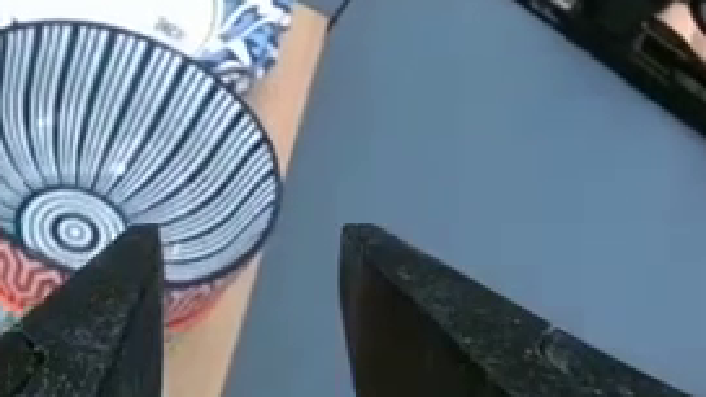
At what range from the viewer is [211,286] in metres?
0.255

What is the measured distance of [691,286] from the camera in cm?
68.9

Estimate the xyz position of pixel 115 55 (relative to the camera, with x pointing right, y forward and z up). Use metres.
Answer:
(-0.089, 0.303, 0.053)

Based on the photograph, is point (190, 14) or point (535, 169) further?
point (535, 169)

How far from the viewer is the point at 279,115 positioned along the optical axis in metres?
0.483

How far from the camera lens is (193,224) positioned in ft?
1.037

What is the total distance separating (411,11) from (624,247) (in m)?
0.241

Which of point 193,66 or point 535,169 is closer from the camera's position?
point 193,66

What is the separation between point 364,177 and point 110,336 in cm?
49.8

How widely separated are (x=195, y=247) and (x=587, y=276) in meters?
0.390

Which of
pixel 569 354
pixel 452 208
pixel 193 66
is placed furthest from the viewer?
pixel 452 208

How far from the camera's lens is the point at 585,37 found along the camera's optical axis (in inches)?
32.19

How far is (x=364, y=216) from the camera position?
1.799ft

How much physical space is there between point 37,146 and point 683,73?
69.9 centimetres

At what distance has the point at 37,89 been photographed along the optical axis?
0.946 ft

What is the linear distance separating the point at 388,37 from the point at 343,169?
0.157m

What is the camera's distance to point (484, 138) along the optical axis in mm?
661

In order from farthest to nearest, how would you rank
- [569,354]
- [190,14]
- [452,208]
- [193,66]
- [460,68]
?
[460,68]
[452,208]
[190,14]
[193,66]
[569,354]

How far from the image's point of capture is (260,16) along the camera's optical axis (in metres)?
0.409

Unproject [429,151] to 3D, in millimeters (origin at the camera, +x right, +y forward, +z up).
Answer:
(51, 618, 34)

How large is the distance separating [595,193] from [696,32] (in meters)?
0.309

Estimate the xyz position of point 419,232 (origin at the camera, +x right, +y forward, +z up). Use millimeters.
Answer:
(39, 568, -21)
